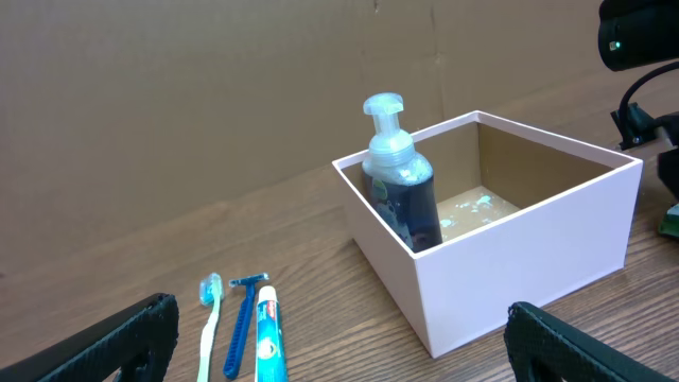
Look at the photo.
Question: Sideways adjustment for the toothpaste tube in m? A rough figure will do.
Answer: left 0.06

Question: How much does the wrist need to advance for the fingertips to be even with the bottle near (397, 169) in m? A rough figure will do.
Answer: 0.20

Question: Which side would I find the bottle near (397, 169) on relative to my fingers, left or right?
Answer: right

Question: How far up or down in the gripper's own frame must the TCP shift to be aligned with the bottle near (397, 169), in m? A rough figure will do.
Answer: down 0.04

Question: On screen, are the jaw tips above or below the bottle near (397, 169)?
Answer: below

